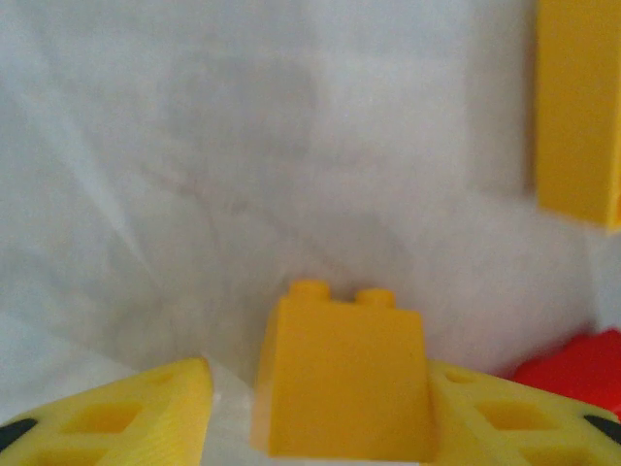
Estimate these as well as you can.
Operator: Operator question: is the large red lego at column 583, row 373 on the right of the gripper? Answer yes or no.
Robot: Yes.
